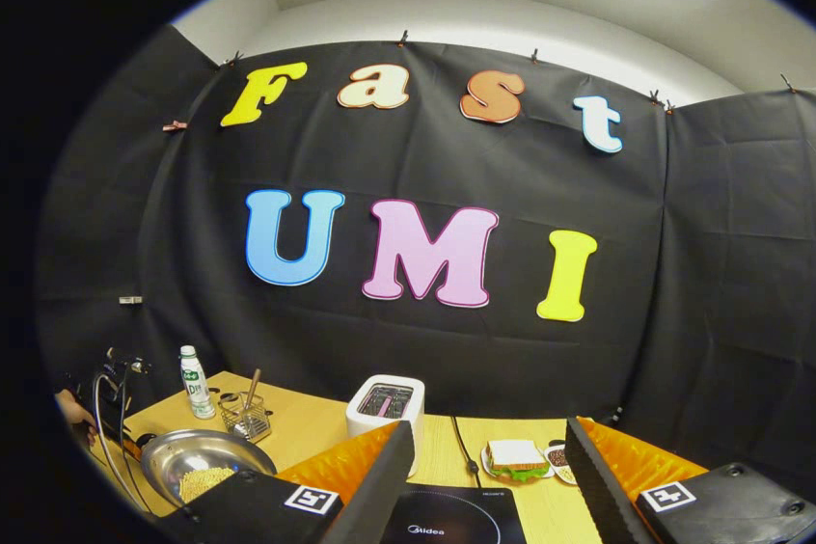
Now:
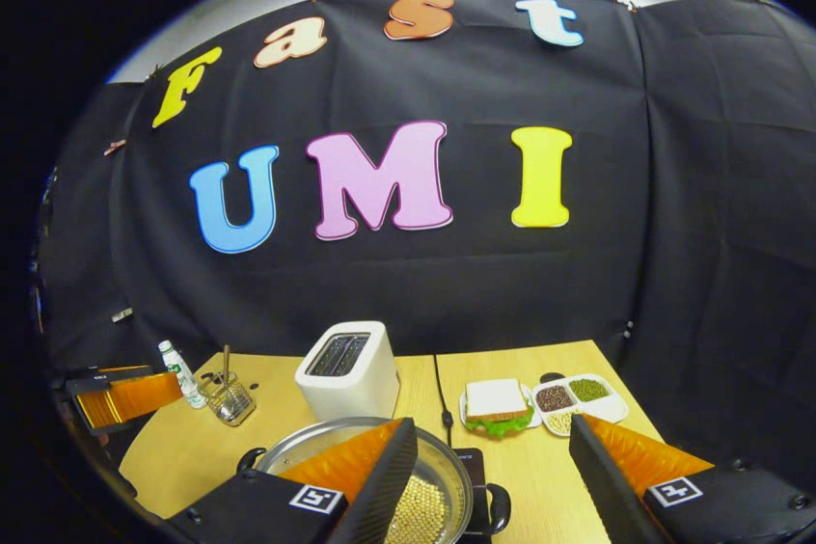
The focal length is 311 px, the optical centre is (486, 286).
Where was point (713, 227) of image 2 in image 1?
[704, 326]
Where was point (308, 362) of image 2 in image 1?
[357, 402]
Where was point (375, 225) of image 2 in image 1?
[419, 294]
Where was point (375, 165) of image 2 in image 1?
[431, 240]
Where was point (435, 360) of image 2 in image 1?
[454, 421]
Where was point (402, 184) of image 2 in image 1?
[451, 263]
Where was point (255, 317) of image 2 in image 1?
[276, 349]
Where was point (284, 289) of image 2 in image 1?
[314, 331]
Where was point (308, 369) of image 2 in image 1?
[358, 408]
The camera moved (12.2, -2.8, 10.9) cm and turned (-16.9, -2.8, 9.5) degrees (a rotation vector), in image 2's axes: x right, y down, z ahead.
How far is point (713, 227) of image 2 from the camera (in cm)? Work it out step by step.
Match in image 1: (704, 326)
Lens distortion: too large to triangulate
Depth by eye ≈ 65.7 cm
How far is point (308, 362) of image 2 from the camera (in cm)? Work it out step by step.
Match in image 1: (357, 402)
Lens distortion: too large to triangulate
Depth by eye ≈ 46.2 cm
